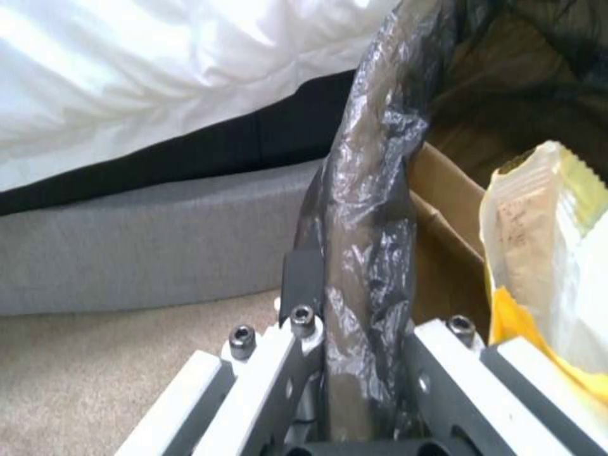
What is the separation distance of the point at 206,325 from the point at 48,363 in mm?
216

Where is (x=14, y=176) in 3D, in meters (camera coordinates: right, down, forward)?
(-0.310, -0.044, 0.329)

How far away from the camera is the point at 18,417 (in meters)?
0.379

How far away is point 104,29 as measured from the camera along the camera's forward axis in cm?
28.0

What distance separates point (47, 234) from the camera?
1.387 feet

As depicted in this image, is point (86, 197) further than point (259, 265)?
No

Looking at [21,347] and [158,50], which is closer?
[158,50]

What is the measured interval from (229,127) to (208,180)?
0.066 metres

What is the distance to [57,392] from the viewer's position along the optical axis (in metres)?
0.407

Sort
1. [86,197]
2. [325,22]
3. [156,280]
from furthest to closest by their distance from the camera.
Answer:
[156,280] → [86,197] → [325,22]

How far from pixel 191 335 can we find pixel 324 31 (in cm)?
39.1

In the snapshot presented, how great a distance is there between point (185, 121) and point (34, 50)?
0.138 metres

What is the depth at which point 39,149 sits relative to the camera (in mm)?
321

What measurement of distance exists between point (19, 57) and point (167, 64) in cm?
11.8

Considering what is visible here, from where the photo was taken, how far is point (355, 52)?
1.286 feet

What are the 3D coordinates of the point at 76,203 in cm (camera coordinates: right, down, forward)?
(-30.7, -2.7, 41.5)

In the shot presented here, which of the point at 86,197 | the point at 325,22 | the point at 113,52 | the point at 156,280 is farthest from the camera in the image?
the point at 156,280

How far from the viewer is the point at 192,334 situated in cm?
50.3

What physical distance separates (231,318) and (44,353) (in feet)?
0.877

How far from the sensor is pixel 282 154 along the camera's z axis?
1.582 ft

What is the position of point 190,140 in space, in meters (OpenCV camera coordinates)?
(-0.155, -0.092, 0.424)

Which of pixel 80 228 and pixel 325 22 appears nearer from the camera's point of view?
pixel 325 22

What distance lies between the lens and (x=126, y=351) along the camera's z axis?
0.471 metres
